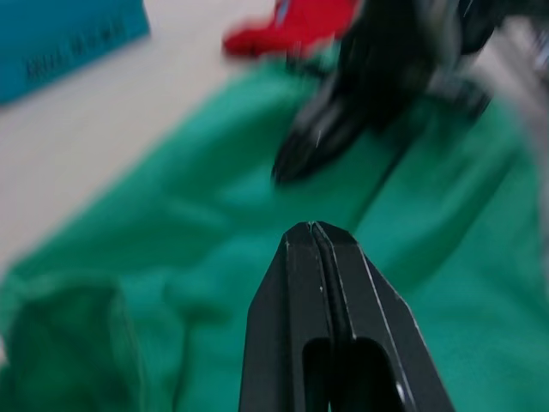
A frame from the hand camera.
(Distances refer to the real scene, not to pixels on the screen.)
Operator: How far from the spot at (254, 201) is the spot at (496, 282)?
Robot: 118 mm
Operator: how far away is the spot at (254, 201) from the camera in this shot
Robot: 175 mm
Operator: How far off is the spot at (270, 30) from whoever took this picture?
Robot: 359 mm
Operator: Compute the depth of the spot at (344, 279) in camera coordinates.
Robot: 66 mm
Operator: Which is nearer to the camera, would you say: the spot at (419, 181) or the spot at (496, 282)?
Robot: The spot at (496, 282)
Operator: In this picture, how far from the camera is the spot at (124, 354)?
Robot: 126 mm
Operator: Tell me how far it is between the spot at (344, 279) and the spot at (270, 30).
Robot: 355 mm
